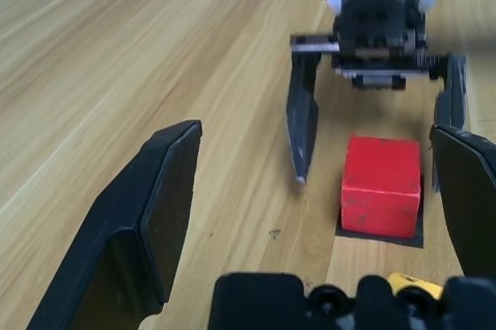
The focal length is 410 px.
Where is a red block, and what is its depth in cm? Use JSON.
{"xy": [380, 195], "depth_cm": 20.3}
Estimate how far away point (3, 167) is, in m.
0.30
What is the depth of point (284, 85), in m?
0.35
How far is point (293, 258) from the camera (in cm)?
22.1
